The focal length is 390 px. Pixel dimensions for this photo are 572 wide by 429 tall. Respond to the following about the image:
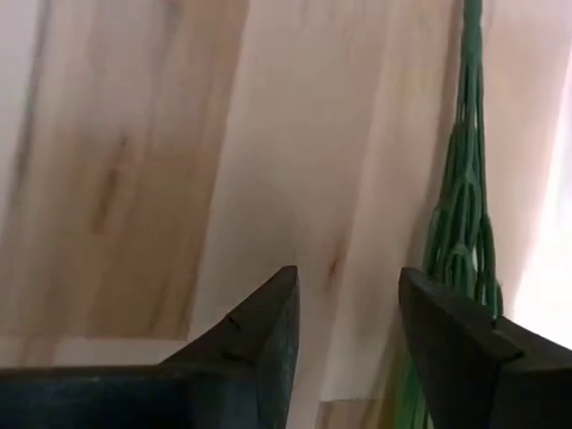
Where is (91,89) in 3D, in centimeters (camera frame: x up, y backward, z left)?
(2.9, -9.4, 4.5)

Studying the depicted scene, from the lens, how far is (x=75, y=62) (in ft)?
0.303

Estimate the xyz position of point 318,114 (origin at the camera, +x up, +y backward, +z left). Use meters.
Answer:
(0.030, -0.114, -0.010)

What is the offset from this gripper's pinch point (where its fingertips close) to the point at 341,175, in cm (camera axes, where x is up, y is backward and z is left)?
(3.1, -1.1, 0.3)

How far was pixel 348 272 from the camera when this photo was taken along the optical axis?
12.2 cm

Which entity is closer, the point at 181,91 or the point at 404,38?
the point at 181,91

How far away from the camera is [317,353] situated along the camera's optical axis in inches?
4.73

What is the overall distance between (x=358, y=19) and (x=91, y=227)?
9.5cm

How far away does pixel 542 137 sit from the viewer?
0.150 metres

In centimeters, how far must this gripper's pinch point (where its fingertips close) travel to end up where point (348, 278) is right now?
1.4

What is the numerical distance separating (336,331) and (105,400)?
9.4 cm

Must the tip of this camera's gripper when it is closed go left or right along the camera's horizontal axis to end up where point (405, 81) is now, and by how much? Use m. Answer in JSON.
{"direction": "right", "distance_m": 0.020}

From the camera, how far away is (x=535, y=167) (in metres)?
0.150

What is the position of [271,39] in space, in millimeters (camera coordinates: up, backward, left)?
(49, -108, 4)

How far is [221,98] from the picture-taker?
0.342ft

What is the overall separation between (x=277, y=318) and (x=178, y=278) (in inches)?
1.59

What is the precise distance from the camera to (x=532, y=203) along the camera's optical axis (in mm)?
151

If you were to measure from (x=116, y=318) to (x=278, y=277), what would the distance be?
0.042m

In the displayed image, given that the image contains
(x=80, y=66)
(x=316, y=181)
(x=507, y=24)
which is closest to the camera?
(x=80, y=66)

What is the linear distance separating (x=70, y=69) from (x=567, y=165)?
184 mm

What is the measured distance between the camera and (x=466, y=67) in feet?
0.431

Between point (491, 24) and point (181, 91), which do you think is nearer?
point (181, 91)

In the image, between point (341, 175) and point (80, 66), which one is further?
point (341, 175)

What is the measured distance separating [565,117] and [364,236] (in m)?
0.111

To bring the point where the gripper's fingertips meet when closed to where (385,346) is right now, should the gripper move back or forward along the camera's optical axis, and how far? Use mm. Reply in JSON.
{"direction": "forward", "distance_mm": 21}

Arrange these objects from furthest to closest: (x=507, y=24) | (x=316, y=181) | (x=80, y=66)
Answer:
(x=507, y=24) > (x=316, y=181) > (x=80, y=66)

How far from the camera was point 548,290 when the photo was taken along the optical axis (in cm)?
15.8
